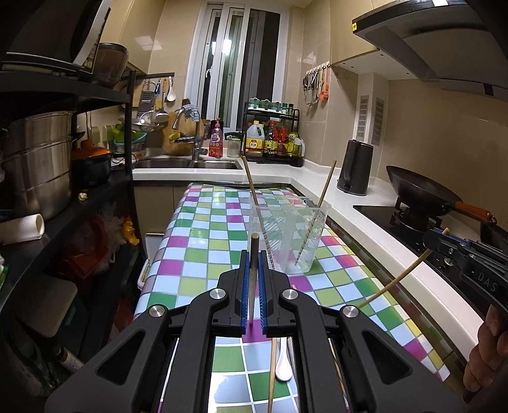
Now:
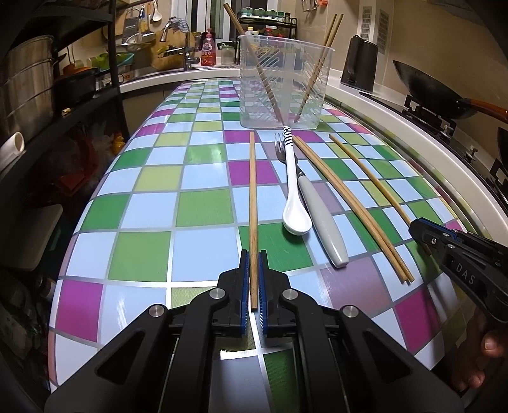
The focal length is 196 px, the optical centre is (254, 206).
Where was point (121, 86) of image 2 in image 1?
[133, 173]
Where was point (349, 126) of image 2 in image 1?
[337, 261]
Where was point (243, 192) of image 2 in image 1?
[249, 349]
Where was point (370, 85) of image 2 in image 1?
[365, 187]
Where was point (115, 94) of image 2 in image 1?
[128, 180]
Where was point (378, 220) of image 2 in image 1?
hidden
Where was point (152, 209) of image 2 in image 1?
hidden
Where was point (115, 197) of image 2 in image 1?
hidden
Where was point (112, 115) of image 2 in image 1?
[123, 199]
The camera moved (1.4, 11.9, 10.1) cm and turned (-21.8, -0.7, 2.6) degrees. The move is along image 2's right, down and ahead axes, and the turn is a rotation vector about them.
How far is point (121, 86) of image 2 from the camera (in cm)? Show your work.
Match in image 1: (133, 173)
Lens distortion: too large to triangulate
Depth by eye ≈ 61.3 cm
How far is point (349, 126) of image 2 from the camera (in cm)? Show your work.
Match in image 1: (337, 261)
Lens distortion: too large to triangulate
Depth by eye ≈ 34.6 cm
